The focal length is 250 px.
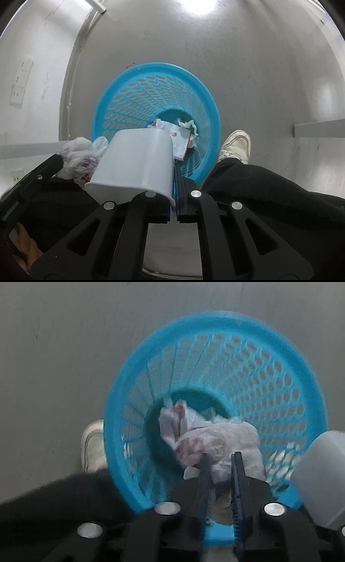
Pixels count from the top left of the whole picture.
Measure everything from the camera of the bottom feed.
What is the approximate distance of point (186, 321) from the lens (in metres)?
0.276

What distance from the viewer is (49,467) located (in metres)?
0.482

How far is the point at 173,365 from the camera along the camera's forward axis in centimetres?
37.0

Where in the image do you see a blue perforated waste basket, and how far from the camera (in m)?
(259, 360), 0.332 m

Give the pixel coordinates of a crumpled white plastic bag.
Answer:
(218, 437)

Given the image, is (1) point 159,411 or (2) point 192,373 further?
(1) point 159,411

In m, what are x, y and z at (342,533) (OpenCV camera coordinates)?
(0.051, 0.037, 0.060)

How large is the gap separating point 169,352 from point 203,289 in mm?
336

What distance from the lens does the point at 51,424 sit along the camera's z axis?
488 mm

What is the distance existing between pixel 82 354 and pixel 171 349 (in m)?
0.284

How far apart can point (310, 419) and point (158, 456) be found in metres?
0.280

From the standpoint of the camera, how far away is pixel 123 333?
51.6 centimetres

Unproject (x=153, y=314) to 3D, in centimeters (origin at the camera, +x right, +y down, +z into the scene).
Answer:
(-4.9, -23.7, 52.6)

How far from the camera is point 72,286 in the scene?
19.98 inches

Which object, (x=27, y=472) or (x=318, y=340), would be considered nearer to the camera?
(x=27, y=472)

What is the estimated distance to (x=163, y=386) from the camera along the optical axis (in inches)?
17.66

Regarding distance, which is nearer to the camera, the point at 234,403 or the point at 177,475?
the point at 177,475

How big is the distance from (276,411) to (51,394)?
17.53 inches

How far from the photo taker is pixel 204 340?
317mm
